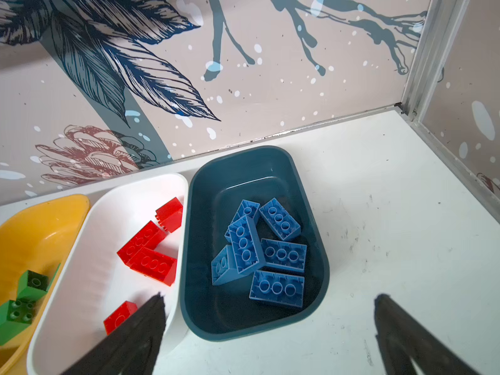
<question>Suppose the blue oblong lego at (x=276, y=288) is centered in the frame; which way should the camera turn to center the green brick at (x=32, y=288) instead, left or right?</question>
<answer>left</answer>
<question>To approach the green brick at (x=32, y=288) from the side away from the blue oblong lego at (x=276, y=288), do I come in from the left or right, in the camera view?</question>
<answer>left</answer>
